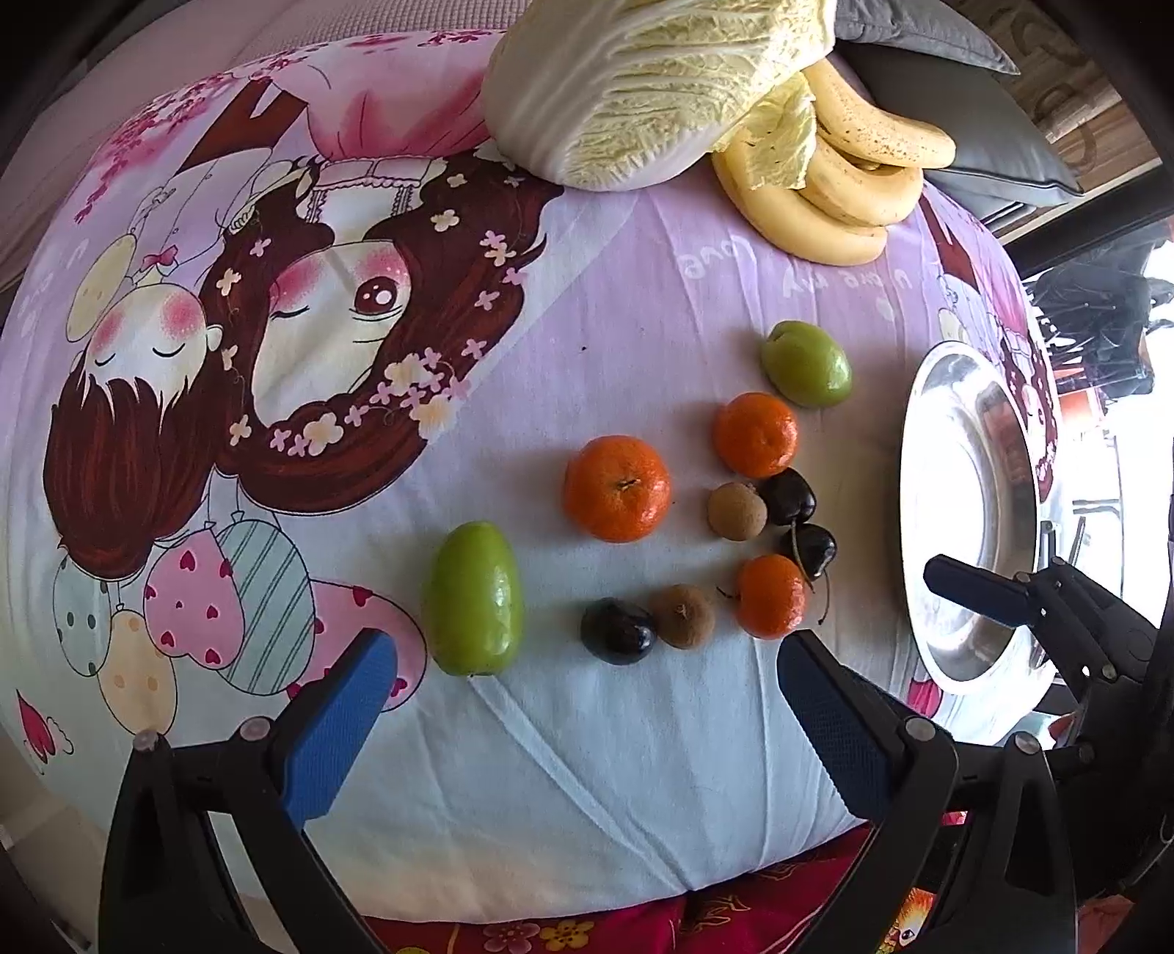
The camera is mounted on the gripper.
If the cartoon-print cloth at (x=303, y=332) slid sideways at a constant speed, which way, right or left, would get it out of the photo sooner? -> Left
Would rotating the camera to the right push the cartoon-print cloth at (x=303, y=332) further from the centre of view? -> Yes
